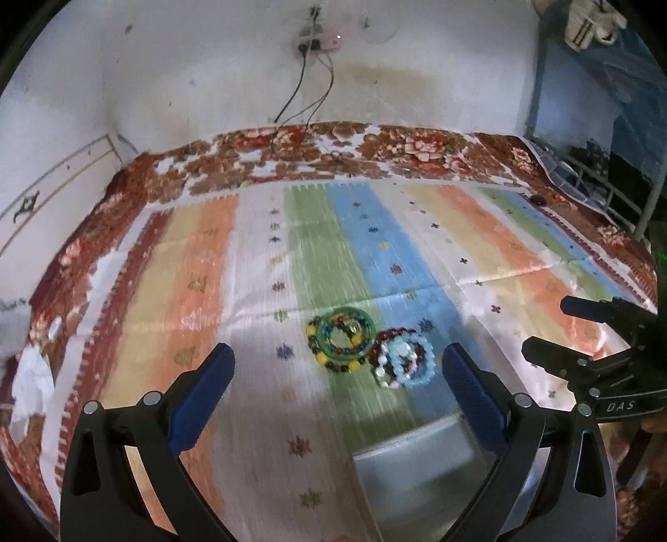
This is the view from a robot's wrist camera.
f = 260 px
the point at (x=171, y=158) vs the point at (x=465, y=112), which is further away The point at (x=465, y=112).
Let me know the depth of the point at (x=262, y=233). I need it in metres. 0.483 m.
Need the farther of the point at (x=484, y=395) and the point at (x=289, y=393) from the camera. The point at (x=289, y=393).
